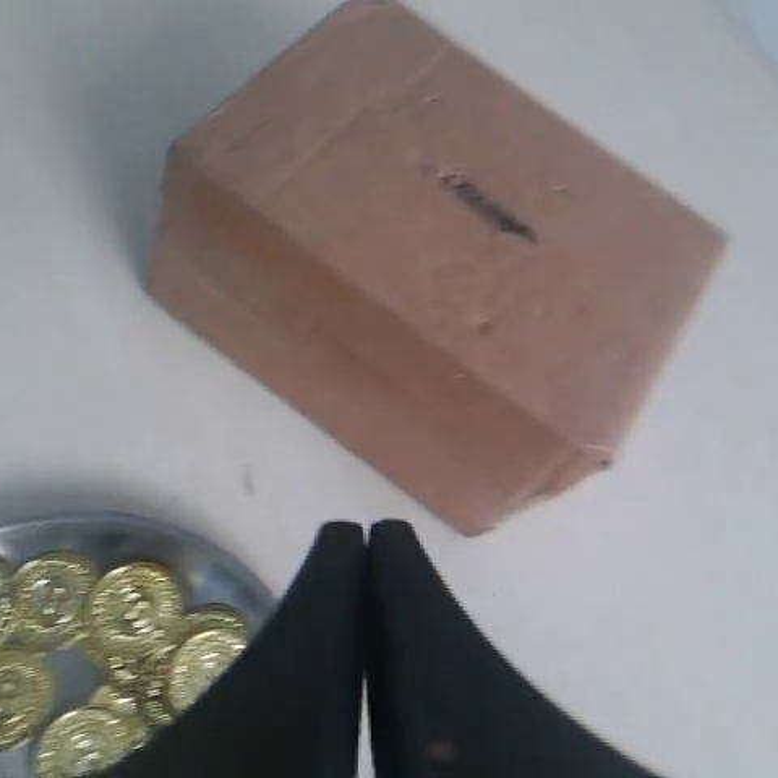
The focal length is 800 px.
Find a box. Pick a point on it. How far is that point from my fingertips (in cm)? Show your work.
Where the fingertips would meet: pixel (370, 581), depth: about 12.0 cm
Box: pixel (428, 261), depth: about 28.9 cm
Ahead = object depth - fingertip depth = 28.9 - 12.0 = 16.9 cm
Right of the fingertips: about 2.3 cm
Down from the fingertips: about -6.8 cm
Straight-line distance = sqrt(ahead^2 + right^2 + down^2) = sqrt(16.9^2 + 2.3^2 + (-6.8)^2) = 18.4 cm
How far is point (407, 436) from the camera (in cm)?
32.2
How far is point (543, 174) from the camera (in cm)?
32.4
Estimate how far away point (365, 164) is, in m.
0.30
